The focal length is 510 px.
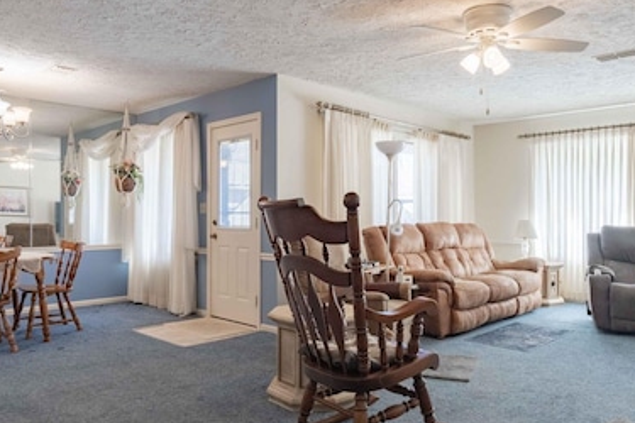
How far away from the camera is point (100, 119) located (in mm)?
6699

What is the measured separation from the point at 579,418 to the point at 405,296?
1486 millimetres

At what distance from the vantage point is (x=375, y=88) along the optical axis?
539 centimetres

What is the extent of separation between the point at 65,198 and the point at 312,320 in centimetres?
525

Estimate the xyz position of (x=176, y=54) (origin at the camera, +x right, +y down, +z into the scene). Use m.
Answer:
(-1.15, -1.30, 4.35)

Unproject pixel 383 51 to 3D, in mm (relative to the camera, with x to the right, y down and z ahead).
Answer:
(556, -1310, 4131)

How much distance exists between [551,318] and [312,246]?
264 centimetres

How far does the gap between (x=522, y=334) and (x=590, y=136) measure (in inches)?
118

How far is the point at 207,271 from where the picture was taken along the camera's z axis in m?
5.63

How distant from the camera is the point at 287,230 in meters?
2.18

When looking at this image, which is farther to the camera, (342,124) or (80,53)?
(342,124)

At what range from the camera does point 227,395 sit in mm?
3100

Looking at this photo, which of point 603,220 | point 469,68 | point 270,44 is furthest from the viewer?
point 603,220

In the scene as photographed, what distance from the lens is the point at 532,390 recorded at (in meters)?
3.04

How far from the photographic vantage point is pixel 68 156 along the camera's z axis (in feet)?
21.4

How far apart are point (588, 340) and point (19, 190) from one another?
6.17 m

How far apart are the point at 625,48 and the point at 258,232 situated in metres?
3.56

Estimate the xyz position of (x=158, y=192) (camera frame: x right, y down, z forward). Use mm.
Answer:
(-1888, -232, 6304)

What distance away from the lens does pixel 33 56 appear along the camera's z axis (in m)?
4.46

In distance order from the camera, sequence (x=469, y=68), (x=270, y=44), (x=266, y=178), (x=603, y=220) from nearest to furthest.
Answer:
(x=469, y=68)
(x=270, y=44)
(x=266, y=178)
(x=603, y=220)

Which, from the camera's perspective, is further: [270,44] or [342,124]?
[342,124]

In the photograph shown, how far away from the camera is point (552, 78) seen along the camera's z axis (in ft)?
15.6

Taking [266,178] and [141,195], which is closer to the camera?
[266,178]
